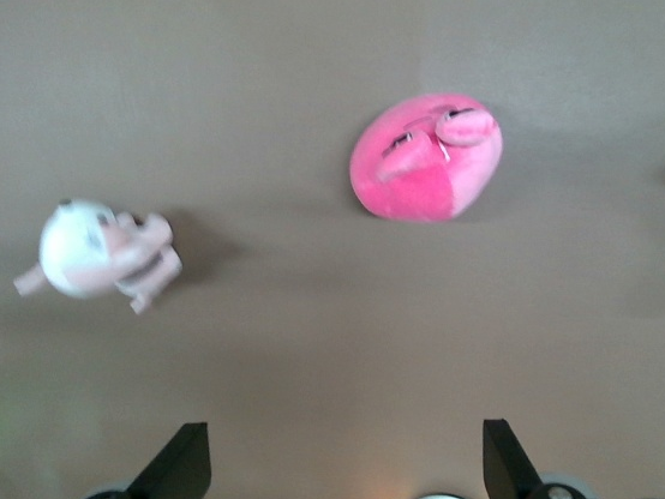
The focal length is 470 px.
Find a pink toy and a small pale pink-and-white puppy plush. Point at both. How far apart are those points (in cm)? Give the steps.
Pink toy: pixel (424, 161), depth ≈ 49.4 cm
Small pale pink-and-white puppy plush: pixel (95, 251), depth ≈ 56.5 cm
Gap across the image ≈ 40.6 cm
Depth gap = 56.5 - 49.4 = 7.1 cm
Total distance = sqrt(gap across the image^2 + depth gap^2) = sqrt(40.6^2 + 7.1^2) = 41.2 cm
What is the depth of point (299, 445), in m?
0.785
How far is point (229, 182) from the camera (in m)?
0.682
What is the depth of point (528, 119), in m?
0.624
